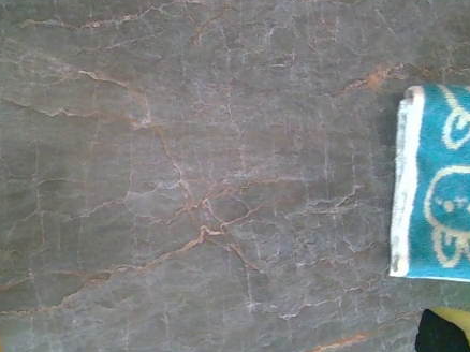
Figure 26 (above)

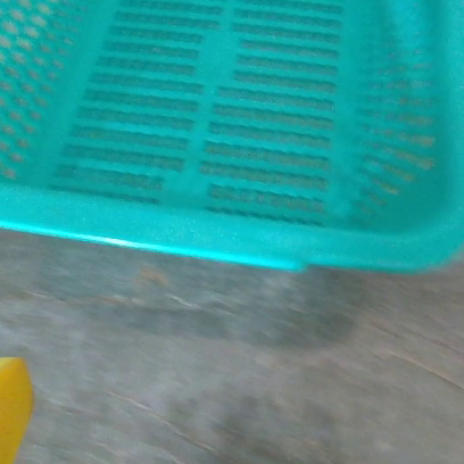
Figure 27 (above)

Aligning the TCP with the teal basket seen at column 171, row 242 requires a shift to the left.
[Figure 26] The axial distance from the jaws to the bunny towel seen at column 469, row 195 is 6.6 in.
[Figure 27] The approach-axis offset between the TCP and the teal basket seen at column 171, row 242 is 2.5 in.
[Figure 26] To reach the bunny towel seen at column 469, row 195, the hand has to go right.
